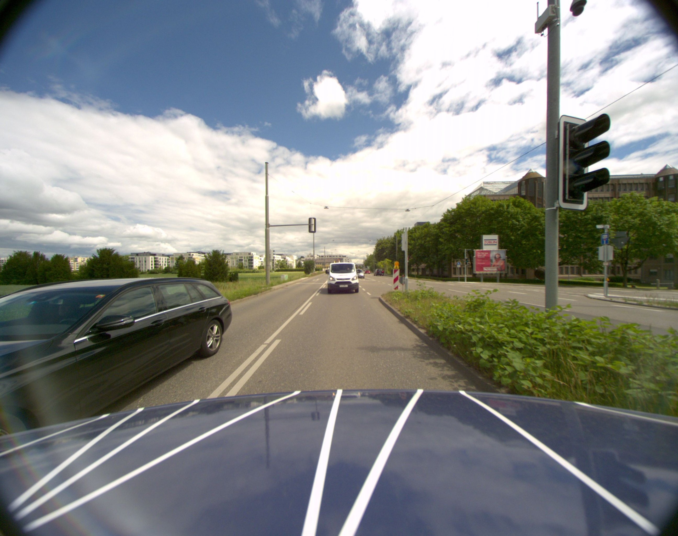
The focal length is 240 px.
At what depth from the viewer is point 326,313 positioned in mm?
9042

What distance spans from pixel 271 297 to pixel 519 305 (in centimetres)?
1238

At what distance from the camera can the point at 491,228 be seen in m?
35.5

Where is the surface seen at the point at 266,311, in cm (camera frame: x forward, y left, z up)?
(964, 297, -165)

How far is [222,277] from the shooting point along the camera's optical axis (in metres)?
32.8

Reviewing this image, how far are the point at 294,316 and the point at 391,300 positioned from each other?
4.05m

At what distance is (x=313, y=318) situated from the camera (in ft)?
26.5

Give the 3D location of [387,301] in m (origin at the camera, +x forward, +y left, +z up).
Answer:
(10.01, -1.98, -1.30)

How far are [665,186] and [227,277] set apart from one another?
90.6 metres

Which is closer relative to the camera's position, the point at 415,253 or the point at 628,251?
the point at 628,251

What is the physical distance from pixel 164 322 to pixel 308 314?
573 cm

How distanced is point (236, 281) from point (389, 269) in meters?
47.2

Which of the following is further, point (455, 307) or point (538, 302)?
point (538, 302)

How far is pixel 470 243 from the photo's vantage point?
126 ft

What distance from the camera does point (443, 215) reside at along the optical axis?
45.5 m

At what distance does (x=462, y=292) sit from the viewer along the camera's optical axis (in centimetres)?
1546

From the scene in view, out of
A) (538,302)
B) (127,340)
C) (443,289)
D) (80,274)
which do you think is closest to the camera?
(127,340)

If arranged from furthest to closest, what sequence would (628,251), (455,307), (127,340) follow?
(628,251)
(455,307)
(127,340)

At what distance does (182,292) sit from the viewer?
4079 millimetres

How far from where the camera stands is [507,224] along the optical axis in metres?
34.3

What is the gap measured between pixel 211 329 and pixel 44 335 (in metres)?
1.97

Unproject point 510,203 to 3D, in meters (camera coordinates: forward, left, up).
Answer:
(34.73, -24.90, 9.83)

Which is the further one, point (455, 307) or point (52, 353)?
point (455, 307)
